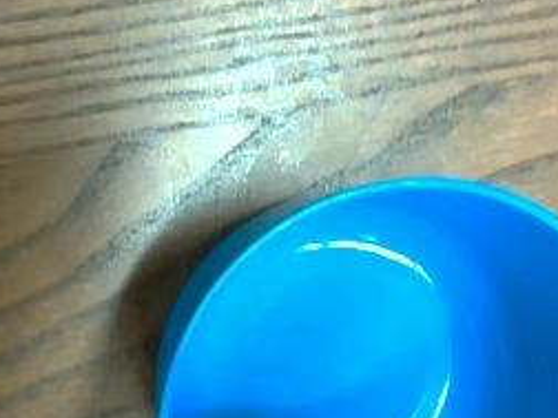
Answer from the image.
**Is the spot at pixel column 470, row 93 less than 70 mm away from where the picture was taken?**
No

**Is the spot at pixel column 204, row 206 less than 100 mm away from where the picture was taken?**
No

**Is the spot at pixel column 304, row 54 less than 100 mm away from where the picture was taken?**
No

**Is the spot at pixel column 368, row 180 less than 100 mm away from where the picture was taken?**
No

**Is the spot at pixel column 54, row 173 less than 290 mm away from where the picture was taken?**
Yes

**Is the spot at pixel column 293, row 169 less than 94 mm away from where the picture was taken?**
No

